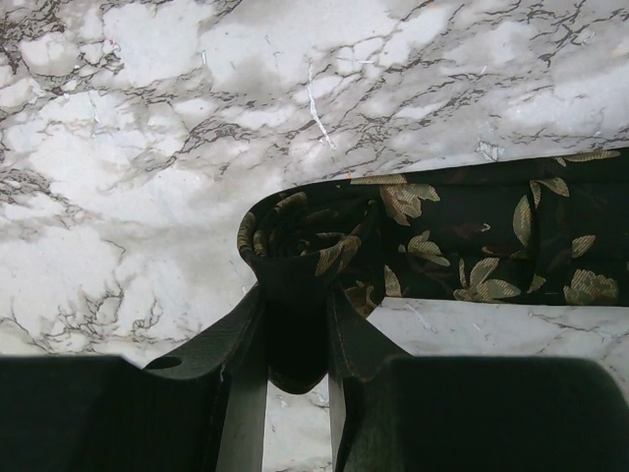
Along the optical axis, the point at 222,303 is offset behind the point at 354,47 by 1.7 inches.
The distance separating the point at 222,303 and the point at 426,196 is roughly 5.0 inches.
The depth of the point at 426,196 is 6.8 inches.
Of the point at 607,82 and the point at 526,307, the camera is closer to the point at 607,82.
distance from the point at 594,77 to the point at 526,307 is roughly 4.1 inches
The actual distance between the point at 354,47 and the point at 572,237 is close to 5.0 inches.
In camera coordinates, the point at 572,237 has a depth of 6.3 inches.
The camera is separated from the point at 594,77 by 6.2 inches.
